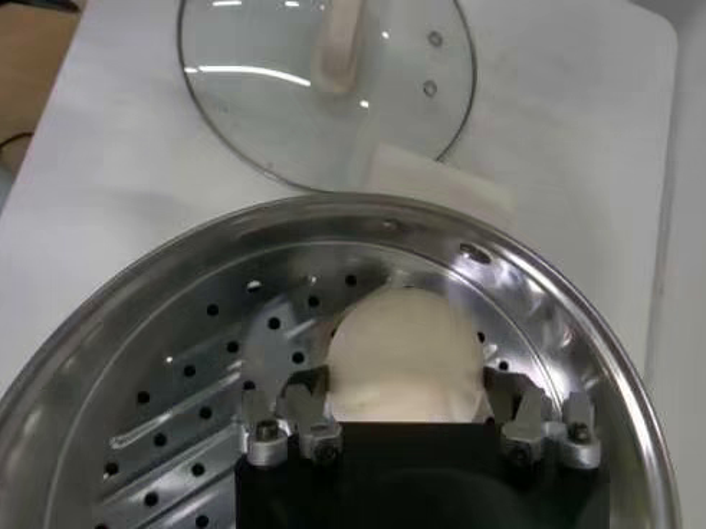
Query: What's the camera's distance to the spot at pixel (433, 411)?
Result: Approximately 21.5 cm.
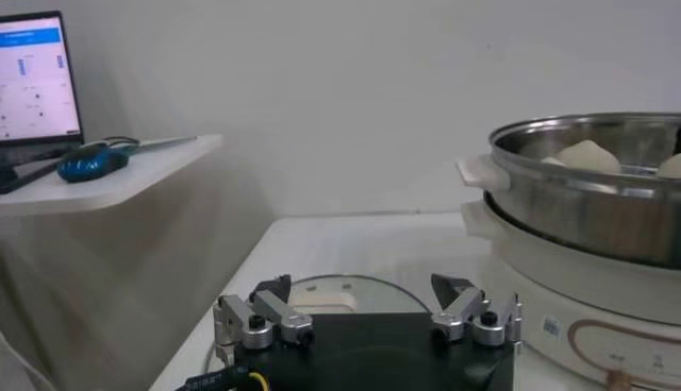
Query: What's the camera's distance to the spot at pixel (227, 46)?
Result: Approximately 67.8 cm.
